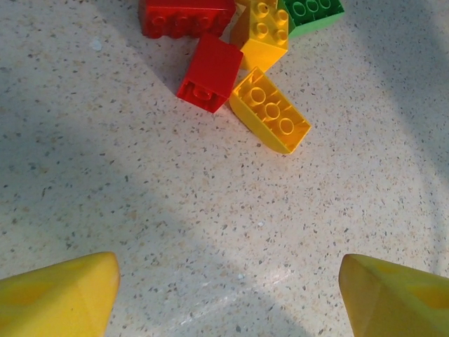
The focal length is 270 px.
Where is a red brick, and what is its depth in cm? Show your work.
Position in the image: (211, 72)
Edges: (198, 106), (225, 42)
Size in the image = √((225 − 198)² + (106 − 42)²) = 69 px
Physical size ≈ 4.8 cm
Distance from the camera = focal length × physical size ÷ size in the image = 270 × 4.8 ÷ 69 = 18.8 cm
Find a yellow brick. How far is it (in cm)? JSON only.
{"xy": [273, 113], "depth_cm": 21.1}
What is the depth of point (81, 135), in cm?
17.5
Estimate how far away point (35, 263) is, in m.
0.157
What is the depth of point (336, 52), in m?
0.269
